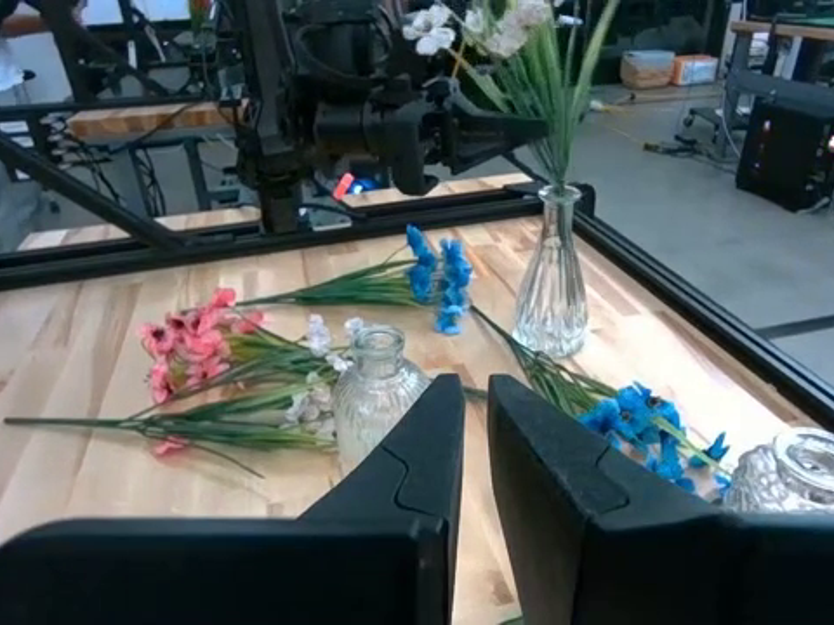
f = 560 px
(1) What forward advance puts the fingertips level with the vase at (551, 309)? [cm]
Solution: 31.4
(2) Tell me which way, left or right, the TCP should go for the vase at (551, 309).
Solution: right
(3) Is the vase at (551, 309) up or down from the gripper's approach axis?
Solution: down
